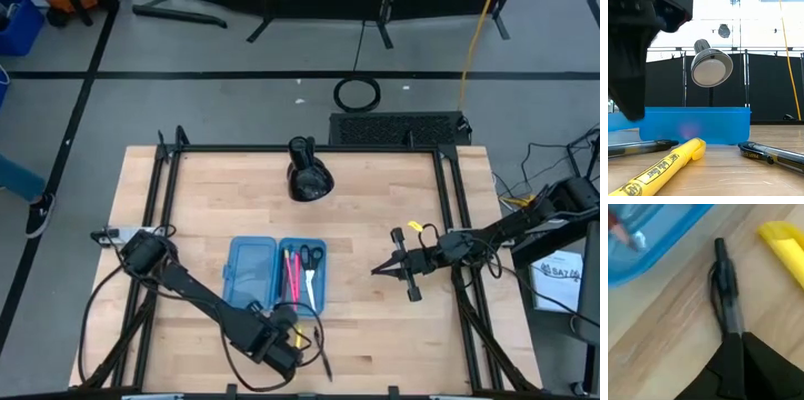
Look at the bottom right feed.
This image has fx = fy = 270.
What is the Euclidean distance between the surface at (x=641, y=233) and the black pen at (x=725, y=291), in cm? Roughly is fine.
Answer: 5 cm.
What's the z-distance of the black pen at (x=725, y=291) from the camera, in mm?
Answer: 127 mm.
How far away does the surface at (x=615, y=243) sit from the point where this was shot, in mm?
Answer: 129 mm.
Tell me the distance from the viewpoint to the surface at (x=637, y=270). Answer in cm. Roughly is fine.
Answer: 13 cm.
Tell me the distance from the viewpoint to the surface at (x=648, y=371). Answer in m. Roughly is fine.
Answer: 0.14 m.
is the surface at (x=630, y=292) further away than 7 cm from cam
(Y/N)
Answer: Y.
